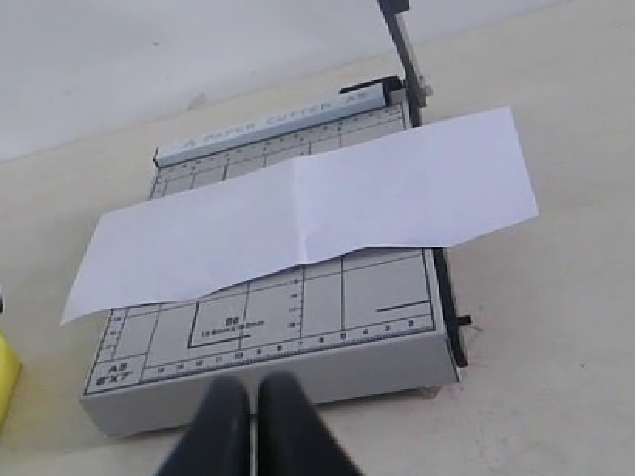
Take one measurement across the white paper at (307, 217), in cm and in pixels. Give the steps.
True size ≈ 26.1 cm
Endpoints: (77, 274), (525, 164)
Size in the image = sqrt((525 - 77)^2 + (274 - 164)^2) = 461 px
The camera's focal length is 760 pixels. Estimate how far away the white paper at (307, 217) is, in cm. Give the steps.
Depth = focal length * true size / size in the image = 760 * 26.1 / 461 = 43.0 cm
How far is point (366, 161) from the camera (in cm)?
43.6
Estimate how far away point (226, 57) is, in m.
0.645
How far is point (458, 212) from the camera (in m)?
0.373
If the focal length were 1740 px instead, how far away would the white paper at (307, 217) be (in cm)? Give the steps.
Depth = focal length * true size / size in the image = 1740 * 26.1 / 461 = 98.5 cm
